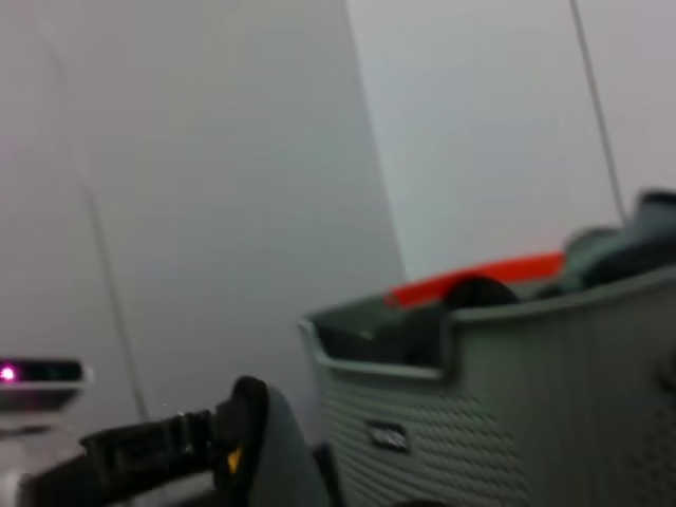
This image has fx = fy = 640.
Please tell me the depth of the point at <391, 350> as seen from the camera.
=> 48.3 centimetres
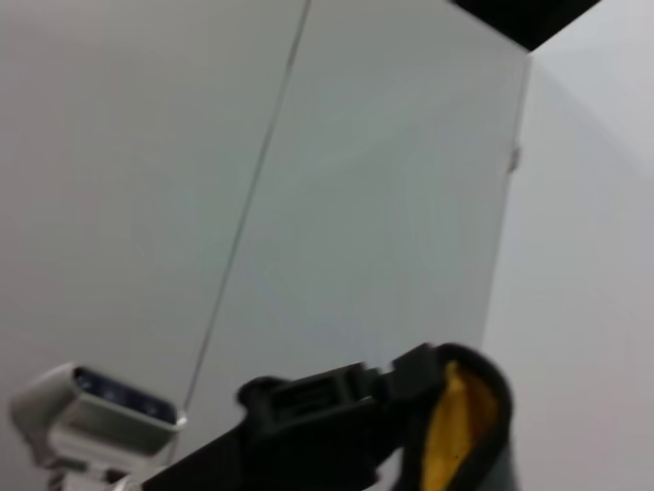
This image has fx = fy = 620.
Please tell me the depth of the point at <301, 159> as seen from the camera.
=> 83.0 centimetres
